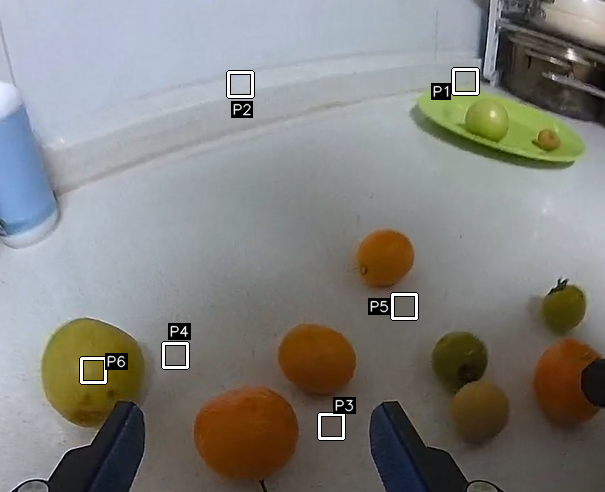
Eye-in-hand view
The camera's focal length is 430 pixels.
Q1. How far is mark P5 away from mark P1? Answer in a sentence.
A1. It's about 592 mm.

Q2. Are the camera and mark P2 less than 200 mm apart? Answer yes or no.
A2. No.

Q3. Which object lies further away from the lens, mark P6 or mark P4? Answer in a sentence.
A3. That would be mark P4.

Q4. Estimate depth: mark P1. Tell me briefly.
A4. Around 680 mm.

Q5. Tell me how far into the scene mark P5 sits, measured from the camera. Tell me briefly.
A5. 245 mm, roughly.

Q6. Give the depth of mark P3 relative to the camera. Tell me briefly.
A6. 181 mm from the camera.

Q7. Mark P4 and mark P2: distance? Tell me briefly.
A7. 336 mm or so.

